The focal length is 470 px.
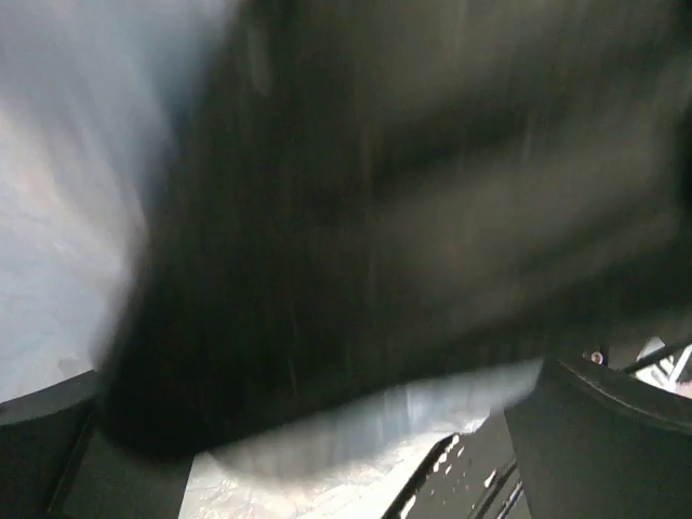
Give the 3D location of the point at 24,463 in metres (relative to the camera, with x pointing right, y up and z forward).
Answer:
(-0.045, -0.028, 0.065)

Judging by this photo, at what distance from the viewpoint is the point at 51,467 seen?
2.78 inches

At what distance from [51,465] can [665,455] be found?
90 millimetres

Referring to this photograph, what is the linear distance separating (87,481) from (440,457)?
0.26m

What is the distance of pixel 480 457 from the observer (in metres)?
0.30

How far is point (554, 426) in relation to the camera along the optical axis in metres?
0.10

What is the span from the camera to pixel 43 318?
0.24 metres

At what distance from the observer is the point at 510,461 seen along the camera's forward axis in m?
0.31

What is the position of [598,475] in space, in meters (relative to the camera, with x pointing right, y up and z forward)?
(0.046, -0.039, 0.082)

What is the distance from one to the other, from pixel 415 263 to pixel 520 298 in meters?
0.01

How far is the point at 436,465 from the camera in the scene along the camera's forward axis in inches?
11.57

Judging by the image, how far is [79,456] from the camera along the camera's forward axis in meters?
0.08

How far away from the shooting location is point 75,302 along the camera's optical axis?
0.24 metres

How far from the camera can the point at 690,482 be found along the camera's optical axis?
5.9cm

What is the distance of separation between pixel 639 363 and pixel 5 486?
394 mm

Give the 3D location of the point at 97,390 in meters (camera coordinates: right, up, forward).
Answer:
(-0.047, -0.025, 0.089)
